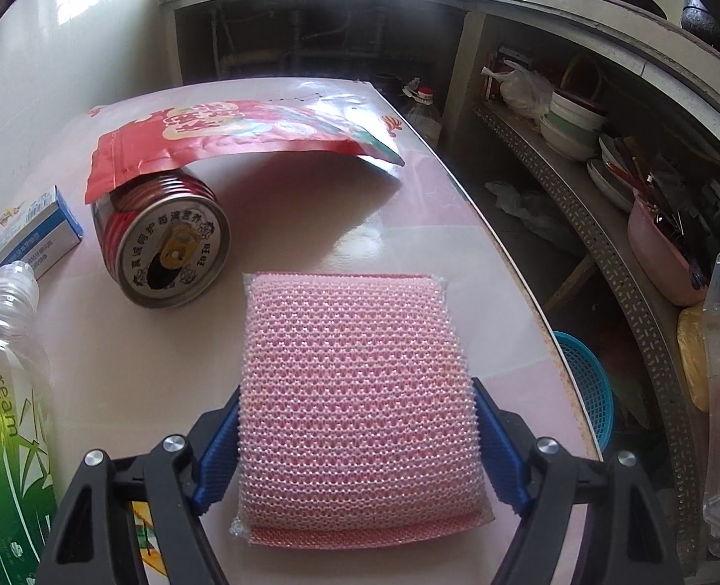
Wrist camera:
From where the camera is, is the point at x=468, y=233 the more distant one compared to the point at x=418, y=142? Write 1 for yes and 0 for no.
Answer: 0
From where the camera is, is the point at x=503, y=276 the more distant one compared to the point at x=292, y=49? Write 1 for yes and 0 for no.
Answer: 0
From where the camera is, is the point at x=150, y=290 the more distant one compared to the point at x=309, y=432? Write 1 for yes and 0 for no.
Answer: 1
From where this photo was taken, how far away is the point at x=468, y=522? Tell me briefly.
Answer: The camera is 8.2 centimeters from the point at x=468, y=522.
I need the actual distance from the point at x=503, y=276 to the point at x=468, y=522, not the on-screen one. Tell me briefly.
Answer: Around 13.6 centimeters, point to point.
